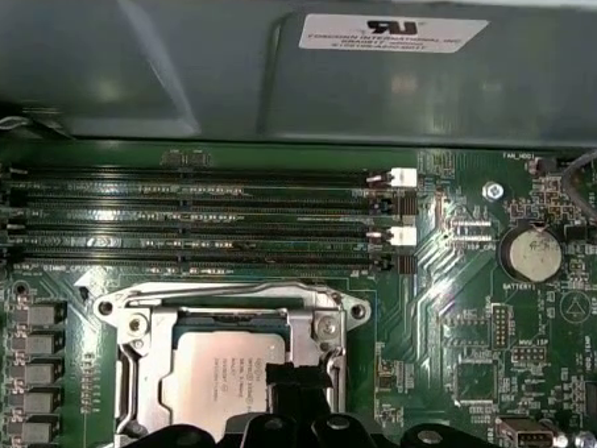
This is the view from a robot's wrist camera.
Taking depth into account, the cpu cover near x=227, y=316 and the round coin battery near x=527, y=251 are 11.5 centimeters apart.
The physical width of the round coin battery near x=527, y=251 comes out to 2.3 centimeters.
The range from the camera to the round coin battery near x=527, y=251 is 19.4 centimeters.
